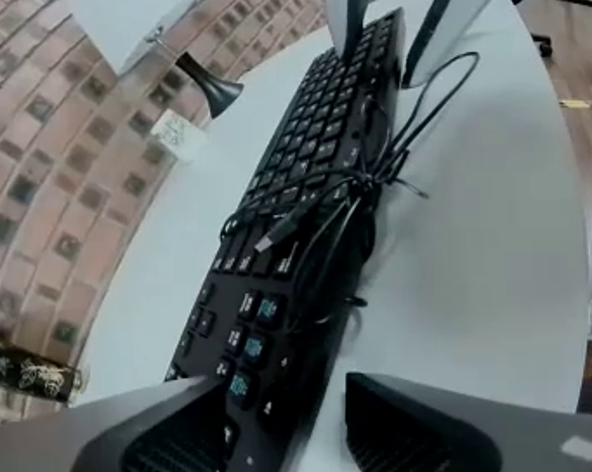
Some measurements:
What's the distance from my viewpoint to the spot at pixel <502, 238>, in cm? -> 10.3
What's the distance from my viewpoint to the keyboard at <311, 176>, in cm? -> 14.4
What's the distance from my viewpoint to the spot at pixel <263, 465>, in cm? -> 9.9
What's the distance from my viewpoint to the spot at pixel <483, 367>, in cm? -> 8.4
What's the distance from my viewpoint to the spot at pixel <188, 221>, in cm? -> 32.4
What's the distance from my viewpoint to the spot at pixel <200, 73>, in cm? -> 46.4
